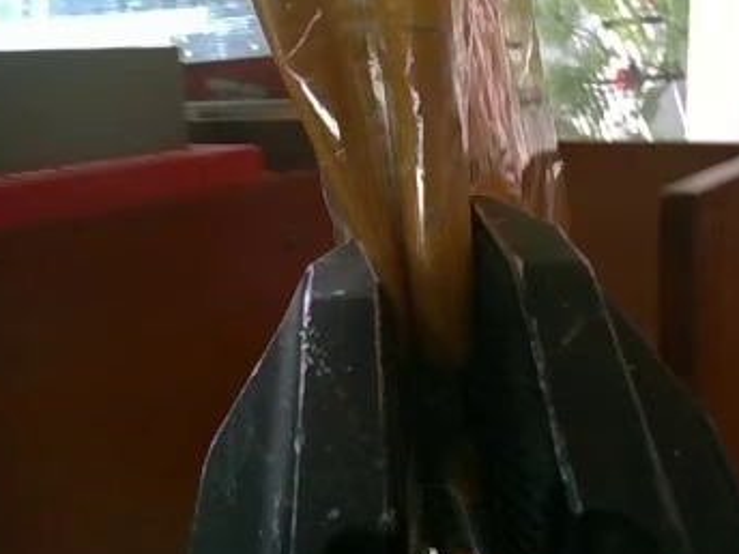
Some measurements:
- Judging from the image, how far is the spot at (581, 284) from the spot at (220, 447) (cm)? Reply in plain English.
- roughly 3.3 cm
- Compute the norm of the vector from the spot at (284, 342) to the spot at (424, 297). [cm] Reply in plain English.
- 1.4 cm
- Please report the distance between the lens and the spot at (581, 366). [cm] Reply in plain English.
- Approximately 6.7 cm.
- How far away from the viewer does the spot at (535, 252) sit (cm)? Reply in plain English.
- 7.7 cm or so.
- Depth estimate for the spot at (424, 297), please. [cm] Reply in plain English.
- Approximately 7.9 cm.
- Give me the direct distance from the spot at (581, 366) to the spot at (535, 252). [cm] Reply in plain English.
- approx 1.4 cm
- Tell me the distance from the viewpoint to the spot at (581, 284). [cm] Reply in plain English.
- The spot at (581, 284) sits about 7.3 cm away.
